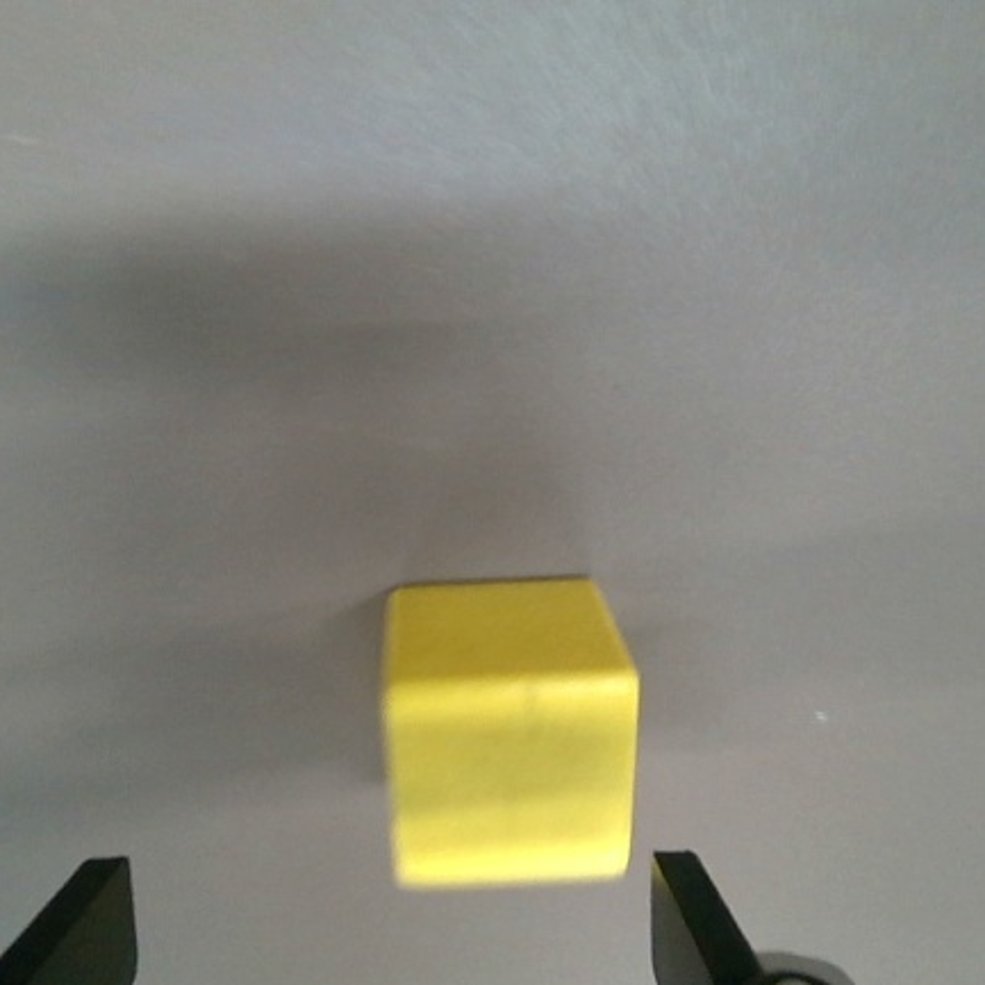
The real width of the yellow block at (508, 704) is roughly 2.0 in.
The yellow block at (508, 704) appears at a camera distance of 7.1 in.
